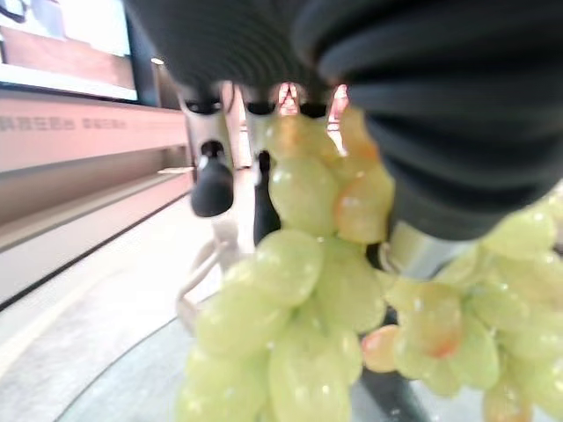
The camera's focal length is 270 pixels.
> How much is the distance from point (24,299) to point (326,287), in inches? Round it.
Estimated: 60 inches.
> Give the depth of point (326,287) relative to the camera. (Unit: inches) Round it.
Roughly 4 inches.
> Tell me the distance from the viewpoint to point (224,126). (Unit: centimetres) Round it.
About 11 centimetres.
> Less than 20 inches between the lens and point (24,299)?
no
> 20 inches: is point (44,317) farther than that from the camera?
yes
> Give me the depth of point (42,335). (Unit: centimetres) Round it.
Estimated at 89 centimetres.
